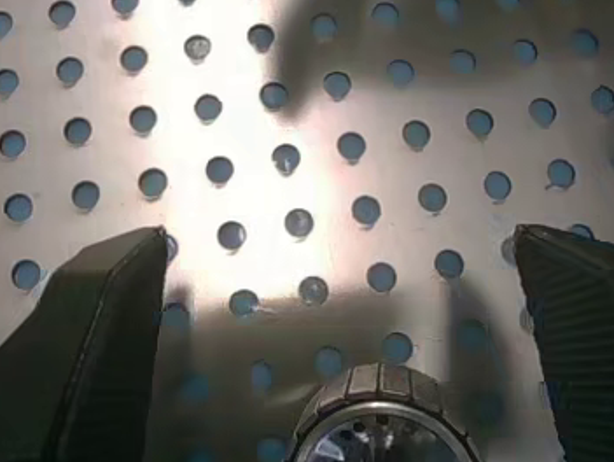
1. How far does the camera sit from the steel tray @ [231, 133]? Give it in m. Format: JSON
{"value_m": 0.145}
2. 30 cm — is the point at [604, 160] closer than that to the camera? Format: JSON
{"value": true}
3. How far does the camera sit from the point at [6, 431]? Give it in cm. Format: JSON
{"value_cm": 6.3}
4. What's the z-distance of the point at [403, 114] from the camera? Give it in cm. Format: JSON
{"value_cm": 14.8}
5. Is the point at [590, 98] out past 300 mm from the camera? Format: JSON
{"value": false}
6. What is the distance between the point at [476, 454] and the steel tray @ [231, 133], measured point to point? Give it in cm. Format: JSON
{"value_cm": 7.7}
